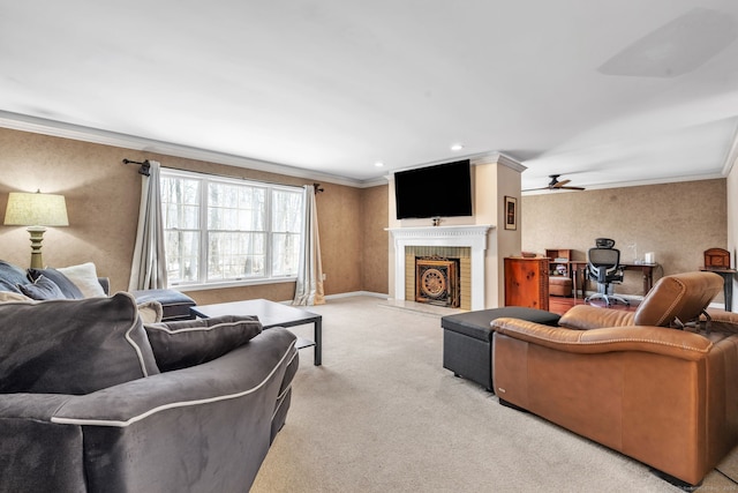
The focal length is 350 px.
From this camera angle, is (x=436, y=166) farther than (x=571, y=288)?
No

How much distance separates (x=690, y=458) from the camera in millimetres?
1423

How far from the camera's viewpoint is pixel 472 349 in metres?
2.43

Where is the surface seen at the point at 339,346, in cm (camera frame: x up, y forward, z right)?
(-101, 346, -30)

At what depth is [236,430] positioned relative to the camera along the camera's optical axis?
1037 mm

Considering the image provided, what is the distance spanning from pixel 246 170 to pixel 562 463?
198 inches

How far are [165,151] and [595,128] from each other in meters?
5.10

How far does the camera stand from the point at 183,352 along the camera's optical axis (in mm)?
1143

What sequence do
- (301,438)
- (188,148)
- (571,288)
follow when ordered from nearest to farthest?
1. (301,438)
2. (188,148)
3. (571,288)

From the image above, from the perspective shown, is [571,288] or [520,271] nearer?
[520,271]

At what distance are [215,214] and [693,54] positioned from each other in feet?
17.0

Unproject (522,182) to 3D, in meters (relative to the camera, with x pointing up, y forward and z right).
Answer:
(1.29, 7.05, 3.14)

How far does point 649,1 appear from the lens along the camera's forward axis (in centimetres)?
178

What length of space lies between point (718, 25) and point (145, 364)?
3.21m

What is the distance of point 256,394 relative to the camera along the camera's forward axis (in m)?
1.11

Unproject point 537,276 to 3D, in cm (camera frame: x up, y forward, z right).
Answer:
(-40, 462, 226)

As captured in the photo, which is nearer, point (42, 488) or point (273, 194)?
point (42, 488)

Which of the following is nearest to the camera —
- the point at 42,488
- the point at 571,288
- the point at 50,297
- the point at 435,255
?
the point at 42,488

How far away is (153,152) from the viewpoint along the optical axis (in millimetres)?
4383

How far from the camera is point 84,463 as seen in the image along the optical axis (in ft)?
2.27

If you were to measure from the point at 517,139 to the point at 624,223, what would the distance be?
14.6ft

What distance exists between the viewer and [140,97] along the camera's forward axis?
2.97 meters

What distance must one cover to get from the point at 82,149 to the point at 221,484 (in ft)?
14.2
